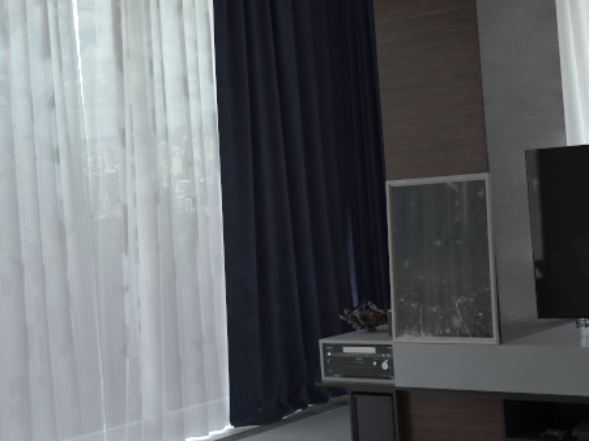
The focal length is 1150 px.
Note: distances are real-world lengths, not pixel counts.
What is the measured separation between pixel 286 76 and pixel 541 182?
2.05 metres

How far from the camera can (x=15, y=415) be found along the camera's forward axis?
4.88 meters

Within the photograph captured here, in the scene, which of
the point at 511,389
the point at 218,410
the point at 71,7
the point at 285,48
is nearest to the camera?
the point at 511,389

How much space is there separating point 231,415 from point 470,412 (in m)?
1.58

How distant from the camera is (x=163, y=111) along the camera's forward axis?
223 inches

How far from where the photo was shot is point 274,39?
642cm

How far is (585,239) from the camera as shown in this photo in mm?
4691

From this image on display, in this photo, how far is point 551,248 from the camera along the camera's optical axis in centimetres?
478

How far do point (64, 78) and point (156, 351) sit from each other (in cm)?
137

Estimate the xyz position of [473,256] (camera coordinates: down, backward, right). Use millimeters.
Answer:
(147, -4804, 739)

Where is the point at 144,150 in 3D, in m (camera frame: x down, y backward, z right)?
(-0.34, -5.56, -0.73)

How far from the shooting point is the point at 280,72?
6.42m

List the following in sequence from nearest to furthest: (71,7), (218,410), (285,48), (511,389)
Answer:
(511,389), (71,7), (218,410), (285,48)

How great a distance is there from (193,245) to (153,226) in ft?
0.97

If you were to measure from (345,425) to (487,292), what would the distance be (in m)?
1.43

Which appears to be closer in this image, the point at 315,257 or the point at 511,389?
the point at 511,389

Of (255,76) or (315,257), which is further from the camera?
(315,257)

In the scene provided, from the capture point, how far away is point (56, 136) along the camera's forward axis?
505 cm

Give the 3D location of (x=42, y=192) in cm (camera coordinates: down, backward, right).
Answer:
(-12, -507, -111)

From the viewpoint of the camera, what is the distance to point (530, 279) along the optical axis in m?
5.02

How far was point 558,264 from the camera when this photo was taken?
15.6ft

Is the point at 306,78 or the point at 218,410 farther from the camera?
the point at 306,78

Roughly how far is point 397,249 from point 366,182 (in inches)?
73.3
